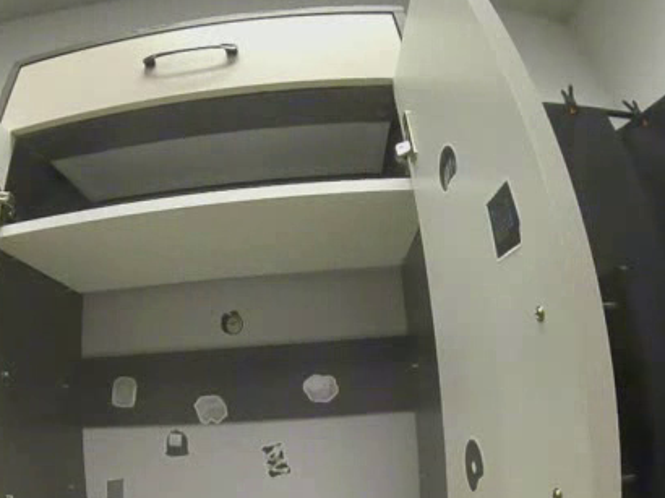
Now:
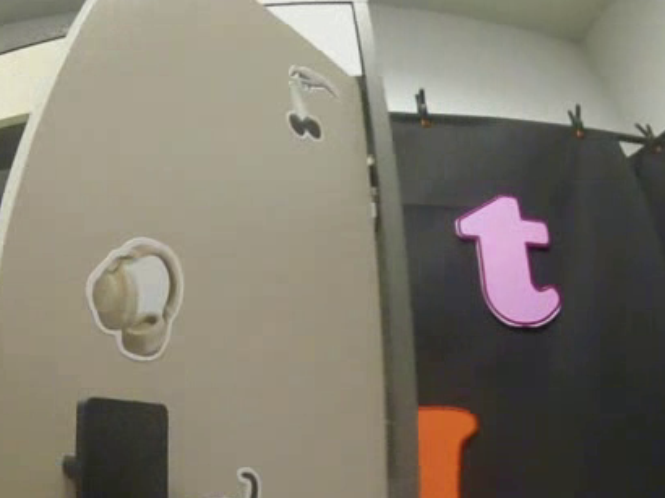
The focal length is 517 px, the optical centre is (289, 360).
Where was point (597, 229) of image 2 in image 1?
[593, 197]
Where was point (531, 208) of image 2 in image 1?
hidden
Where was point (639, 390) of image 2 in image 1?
[641, 336]
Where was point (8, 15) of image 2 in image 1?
[15, 11]
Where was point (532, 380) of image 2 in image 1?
hidden
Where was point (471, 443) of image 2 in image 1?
hidden
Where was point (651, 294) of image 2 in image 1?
[646, 253]
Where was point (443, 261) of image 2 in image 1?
hidden
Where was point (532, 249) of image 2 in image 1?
hidden
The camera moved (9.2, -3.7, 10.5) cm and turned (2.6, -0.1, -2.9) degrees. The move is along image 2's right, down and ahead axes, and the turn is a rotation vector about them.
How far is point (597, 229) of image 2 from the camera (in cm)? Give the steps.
Match in image 1: (593, 197)
Lens distortion: too large to triangulate
Depth ≈ 83.6 cm
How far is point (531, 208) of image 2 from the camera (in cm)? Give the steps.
Match in image 1: hidden, so can't triangulate
Depth ≈ 85.5 cm
